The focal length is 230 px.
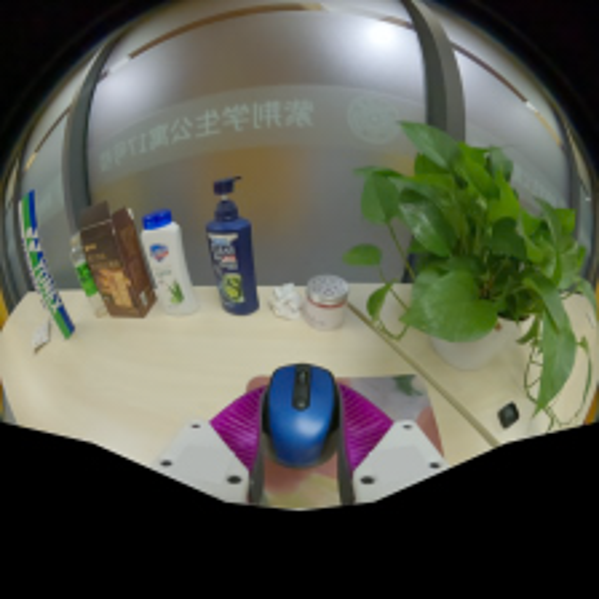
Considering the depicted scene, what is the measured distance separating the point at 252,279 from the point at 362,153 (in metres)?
0.35

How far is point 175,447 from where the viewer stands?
72mm

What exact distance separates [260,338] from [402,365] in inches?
9.20

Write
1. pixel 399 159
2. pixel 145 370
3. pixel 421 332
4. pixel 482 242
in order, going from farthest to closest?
1. pixel 399 159
2. pixel 421 332
3. pixel 145 370
4. pixel 482 242

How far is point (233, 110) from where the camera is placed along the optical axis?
357 mm

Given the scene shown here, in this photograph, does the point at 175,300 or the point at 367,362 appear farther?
the point at 175,300

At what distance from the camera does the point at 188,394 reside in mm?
285

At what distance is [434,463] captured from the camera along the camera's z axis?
0.06m

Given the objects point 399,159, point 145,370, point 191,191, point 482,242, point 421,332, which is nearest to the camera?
point 482,242

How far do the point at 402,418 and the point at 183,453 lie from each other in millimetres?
276

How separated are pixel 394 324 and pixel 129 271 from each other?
1.679ft

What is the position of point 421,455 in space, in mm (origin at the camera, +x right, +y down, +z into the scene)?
(49, 63, 67)

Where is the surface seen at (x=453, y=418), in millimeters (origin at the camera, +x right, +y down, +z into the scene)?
(218, 170, 243)

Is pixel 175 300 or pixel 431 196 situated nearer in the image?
pixel 431 196

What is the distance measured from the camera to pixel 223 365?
13.05 inches

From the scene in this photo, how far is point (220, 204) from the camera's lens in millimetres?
321

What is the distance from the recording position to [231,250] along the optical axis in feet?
1.13

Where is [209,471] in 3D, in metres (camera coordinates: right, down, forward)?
(-0.033, 0.063, 0.063)

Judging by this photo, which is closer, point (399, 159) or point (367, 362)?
point (367, 362)

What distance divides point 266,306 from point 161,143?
46.6 cm

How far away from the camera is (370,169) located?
0.36 m

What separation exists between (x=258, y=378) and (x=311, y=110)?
0.51 metres

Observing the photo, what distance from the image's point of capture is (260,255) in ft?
1.82
